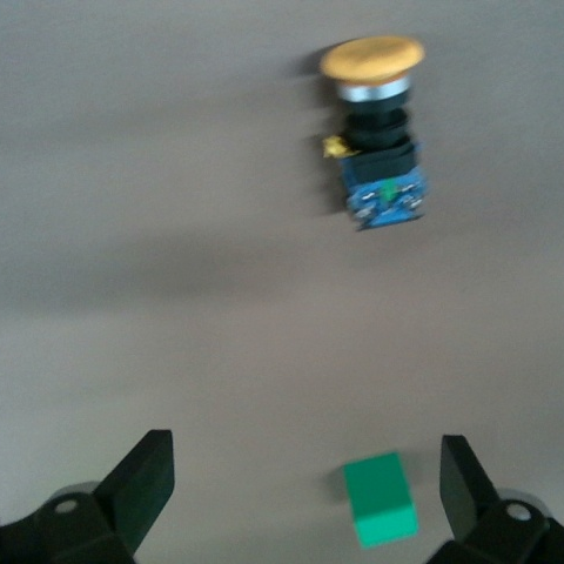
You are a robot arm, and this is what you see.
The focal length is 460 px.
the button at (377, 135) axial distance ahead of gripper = 39 mm
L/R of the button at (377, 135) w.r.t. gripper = right
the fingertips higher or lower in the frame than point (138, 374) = lower
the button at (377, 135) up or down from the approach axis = up
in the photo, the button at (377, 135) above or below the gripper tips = above
